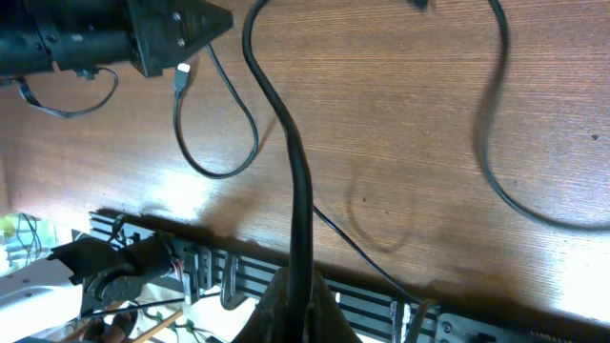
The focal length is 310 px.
distance camera the spot at (96, 261)
No need to be exact.

About 356mm

What's the depth to the spot at (320, 246)? No need to be exact.

About 393mm

How far apart are the spot at (407, 131) and the spot at (398, 260) in real space, point to point? No need to be exact.

About 147mm

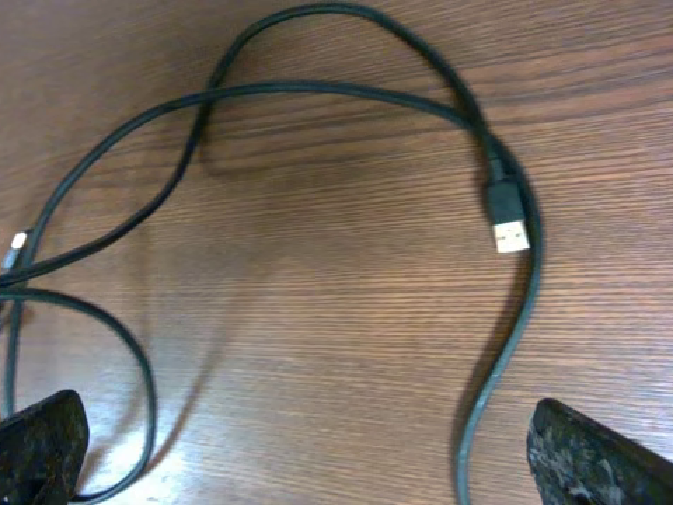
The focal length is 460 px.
distance camera the spot at (348, 183)
No need to be exact.

About 234mm

What's the depth to the spot at (659, 470)? No need to be exact.

About 67mm

How far apart are the spot at (460, 206) and the spot at (212, 121) in real space, point to point? No need to be exact.

About 151mm

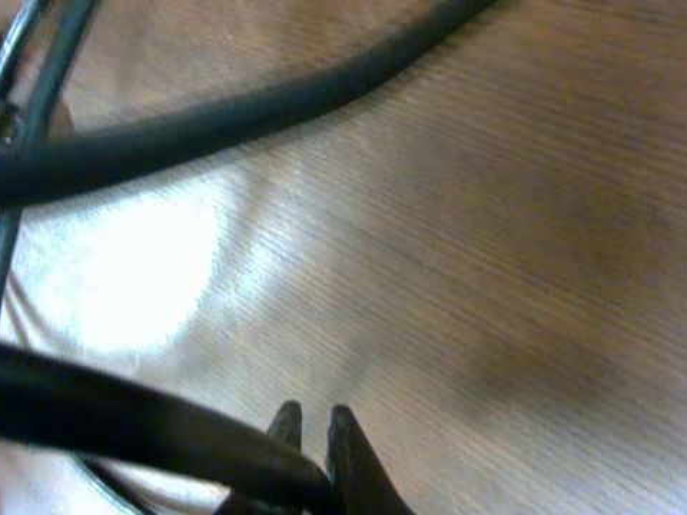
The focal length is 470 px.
distance camera the spot at (680, 292)
No need to be exact.

About 83mm

What's the depth to the spot at (128, 56)? No need to be exact.

About 144mm

How far apart are the spot at (587, 449) and the spot at (369, 395) in real space, point to point? No need to be exact.

About 47mm

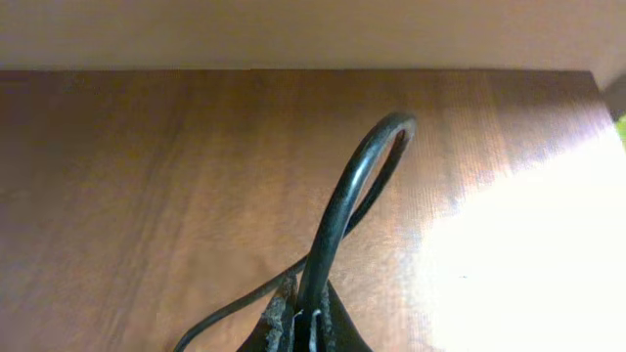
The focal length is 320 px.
distance camera the spot at (116, 76)
No need to be exact.

About 361mm

What's the depth to the spot at (31, 276)? No need to be exact.

About 256mm

How far apart are the spot at (116, 76) and the spot at (123, 79) in real space, point to point? No need to be exact.

About 11mm

